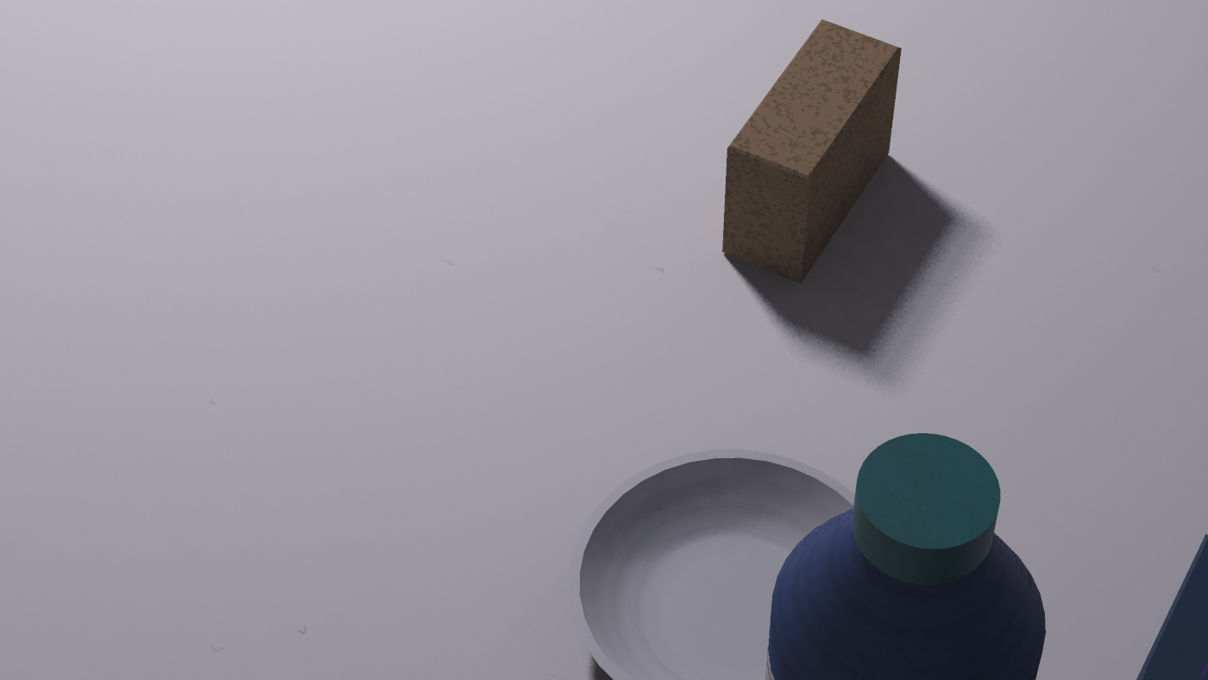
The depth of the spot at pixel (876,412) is 28 inches.
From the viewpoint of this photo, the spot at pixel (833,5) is 33 inches away.
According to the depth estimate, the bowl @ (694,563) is 27 inches from the camera.
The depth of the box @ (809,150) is 28 inches.
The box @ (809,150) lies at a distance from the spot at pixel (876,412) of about 3 inches.
